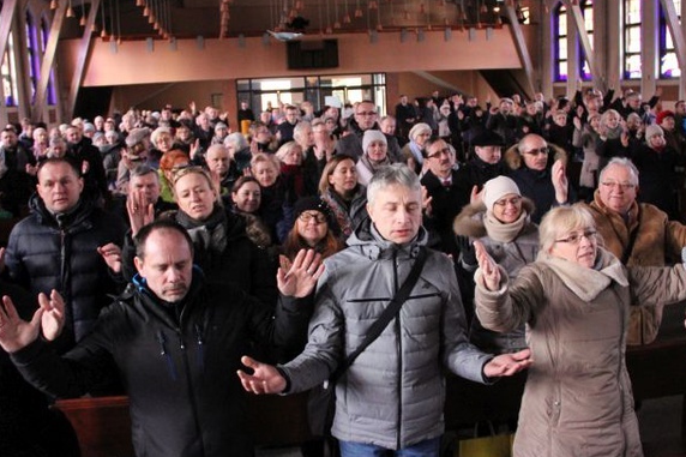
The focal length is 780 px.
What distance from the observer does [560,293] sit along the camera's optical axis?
105 inches

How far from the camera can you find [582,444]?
8.61ft

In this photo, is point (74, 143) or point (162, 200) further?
point (74, 143)

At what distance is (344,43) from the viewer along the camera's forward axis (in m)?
24.8

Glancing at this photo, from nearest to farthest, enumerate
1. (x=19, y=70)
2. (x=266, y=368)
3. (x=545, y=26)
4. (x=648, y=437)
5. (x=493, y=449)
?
(x=266, y=368), (x=493, y=449), (x=648, y=437), (x=19, y=70), (x=545, y=26)

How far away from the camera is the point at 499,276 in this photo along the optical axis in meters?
2.50

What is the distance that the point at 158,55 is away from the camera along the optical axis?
2374 cm

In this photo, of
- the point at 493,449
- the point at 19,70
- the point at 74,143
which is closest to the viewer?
the point at 493,449

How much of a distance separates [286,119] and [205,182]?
8649 mm

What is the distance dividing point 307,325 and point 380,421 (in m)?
0.40

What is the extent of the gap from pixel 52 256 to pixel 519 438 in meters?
2.26

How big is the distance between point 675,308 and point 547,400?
4802 mm

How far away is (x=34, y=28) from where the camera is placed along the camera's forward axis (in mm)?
22518

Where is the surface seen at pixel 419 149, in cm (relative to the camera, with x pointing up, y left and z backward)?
(69, -67, -682)

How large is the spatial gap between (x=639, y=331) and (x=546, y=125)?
31.3 feet

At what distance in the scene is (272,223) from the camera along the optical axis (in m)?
5.00

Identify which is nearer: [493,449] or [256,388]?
[256,388]

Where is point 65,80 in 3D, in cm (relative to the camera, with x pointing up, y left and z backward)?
(465, 874, -2482)

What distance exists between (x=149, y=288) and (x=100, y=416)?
0.90 metres

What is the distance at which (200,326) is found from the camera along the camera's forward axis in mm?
2565

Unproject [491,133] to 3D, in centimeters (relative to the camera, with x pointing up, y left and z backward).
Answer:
(68, -106, -557)

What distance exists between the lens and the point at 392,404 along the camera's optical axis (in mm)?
2620

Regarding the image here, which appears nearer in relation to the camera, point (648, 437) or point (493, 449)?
point (493, 449)
